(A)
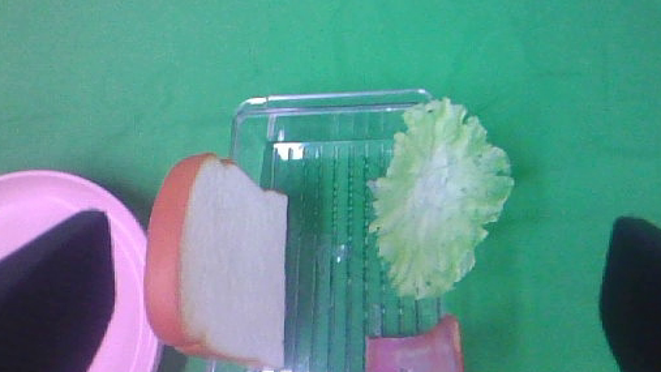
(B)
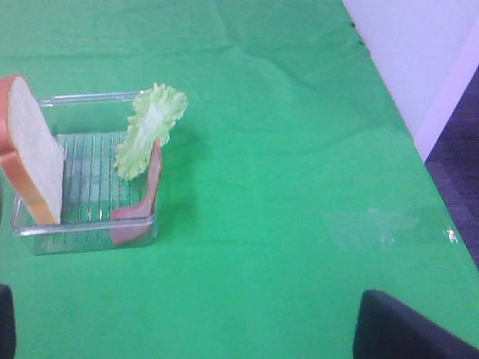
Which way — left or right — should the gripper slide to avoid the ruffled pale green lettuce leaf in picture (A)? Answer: left
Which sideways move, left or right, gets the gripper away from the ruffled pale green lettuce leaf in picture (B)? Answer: right
